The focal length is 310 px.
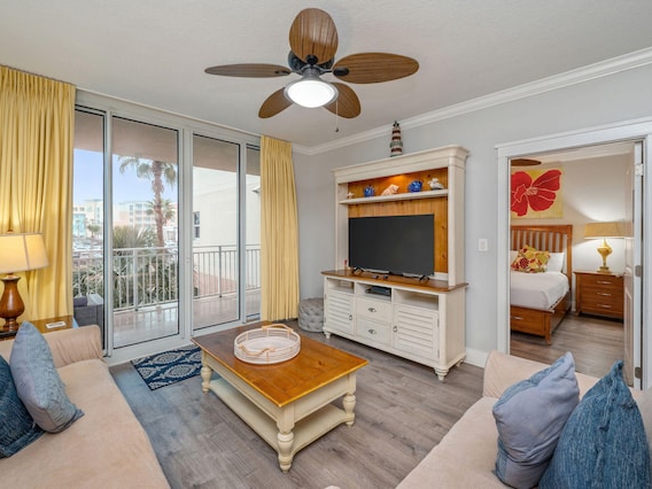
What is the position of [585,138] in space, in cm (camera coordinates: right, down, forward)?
(199, -82, 253)

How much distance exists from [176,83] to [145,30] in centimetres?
69

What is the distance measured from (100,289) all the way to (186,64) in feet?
7.29

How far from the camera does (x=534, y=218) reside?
5595 mm

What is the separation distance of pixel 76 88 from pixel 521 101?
390 cm

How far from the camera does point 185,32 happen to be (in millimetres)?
1949

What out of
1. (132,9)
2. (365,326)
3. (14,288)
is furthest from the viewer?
(365,326)

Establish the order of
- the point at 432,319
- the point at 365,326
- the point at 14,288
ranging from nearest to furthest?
the point at 14,288 → the point at 432,319 → the point at 365,326

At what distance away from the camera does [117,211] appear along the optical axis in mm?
3017

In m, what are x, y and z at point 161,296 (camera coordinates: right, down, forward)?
(-1.95, 0.62, 3.61)

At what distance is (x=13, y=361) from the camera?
4.25 ft

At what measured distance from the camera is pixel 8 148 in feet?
7.53

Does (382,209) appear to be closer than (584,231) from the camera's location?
Yes

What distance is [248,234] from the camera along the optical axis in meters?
4.16

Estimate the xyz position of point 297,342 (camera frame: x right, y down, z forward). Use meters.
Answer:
(-0.20, 0.69, 2.19)

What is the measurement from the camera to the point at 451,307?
294 cm

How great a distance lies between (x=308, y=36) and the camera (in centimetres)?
144

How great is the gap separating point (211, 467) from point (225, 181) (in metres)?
3.12

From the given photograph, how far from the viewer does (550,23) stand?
1967mm

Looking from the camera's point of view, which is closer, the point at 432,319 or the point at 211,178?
the point at 432,319

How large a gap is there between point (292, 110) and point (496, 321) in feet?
9.38

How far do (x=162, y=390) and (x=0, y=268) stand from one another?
1.42m

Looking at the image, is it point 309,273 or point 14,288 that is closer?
point 14,288
